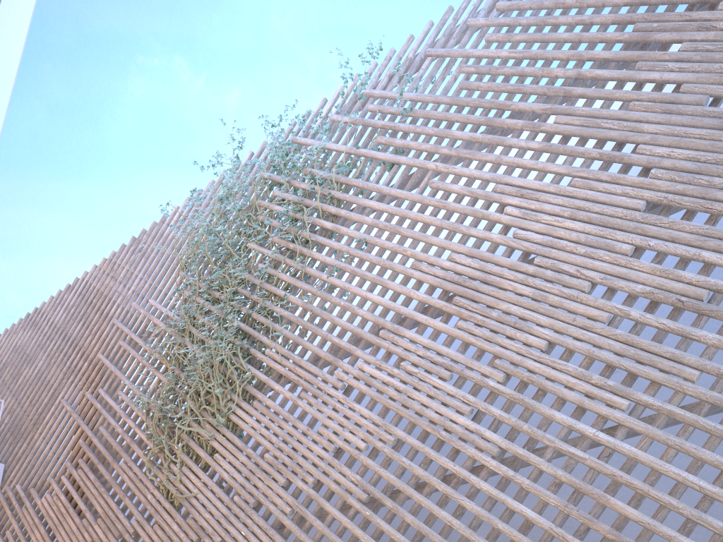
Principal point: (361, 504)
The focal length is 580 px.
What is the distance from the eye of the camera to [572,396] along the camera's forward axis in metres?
1.86

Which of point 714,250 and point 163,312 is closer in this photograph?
point 714,250

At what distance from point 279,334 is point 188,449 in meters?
0.79

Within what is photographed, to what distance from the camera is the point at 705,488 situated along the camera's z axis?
1.58 meters

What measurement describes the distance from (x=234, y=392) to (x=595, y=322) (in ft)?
5.52

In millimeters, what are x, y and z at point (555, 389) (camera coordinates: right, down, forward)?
(636, -378, 1906)

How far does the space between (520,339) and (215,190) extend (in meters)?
2.61

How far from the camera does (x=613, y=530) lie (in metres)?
1.68

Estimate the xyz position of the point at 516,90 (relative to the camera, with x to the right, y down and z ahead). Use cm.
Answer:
(64, -171, 240)

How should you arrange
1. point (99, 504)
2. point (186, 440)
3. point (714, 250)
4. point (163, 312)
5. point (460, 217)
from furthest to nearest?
point (163, 312)
point (99, 504)
point (186, 440)
point (460, 217)
point (714, 250)

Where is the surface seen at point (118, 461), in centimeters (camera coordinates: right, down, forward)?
(-141, -25, 336)

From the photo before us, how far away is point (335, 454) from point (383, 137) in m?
1.59

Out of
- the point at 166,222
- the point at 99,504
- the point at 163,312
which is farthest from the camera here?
the point at 166,222

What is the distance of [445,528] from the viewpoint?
2.04 m

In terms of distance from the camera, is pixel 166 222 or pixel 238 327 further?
pixel 166 222

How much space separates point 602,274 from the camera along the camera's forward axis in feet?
6.36

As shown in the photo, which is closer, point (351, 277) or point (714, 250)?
point (714, 250)

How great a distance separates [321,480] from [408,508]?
1.44 meters

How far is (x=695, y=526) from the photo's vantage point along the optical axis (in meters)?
1.63

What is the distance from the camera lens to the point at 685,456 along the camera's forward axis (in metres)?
2.74

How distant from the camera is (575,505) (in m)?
1.83

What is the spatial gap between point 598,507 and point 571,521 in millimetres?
1288

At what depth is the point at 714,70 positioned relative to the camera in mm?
1931
